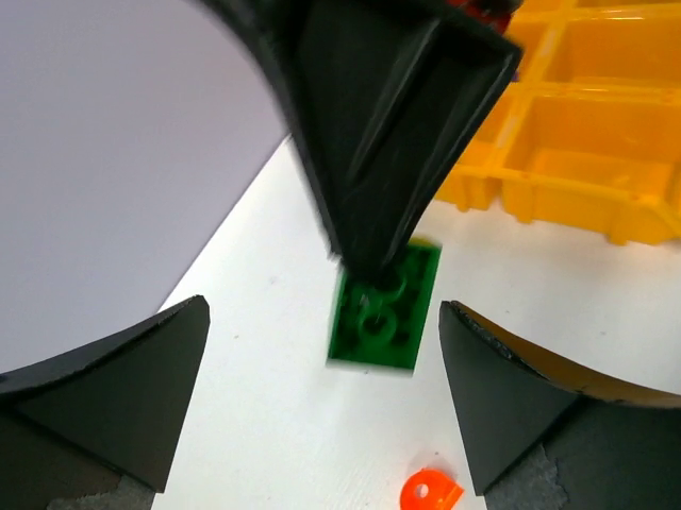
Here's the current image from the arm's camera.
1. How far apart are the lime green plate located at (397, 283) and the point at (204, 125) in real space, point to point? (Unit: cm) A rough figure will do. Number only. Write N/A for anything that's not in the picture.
N/A
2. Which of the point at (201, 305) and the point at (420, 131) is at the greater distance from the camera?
point at (201, 305)
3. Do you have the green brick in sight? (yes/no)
Yes
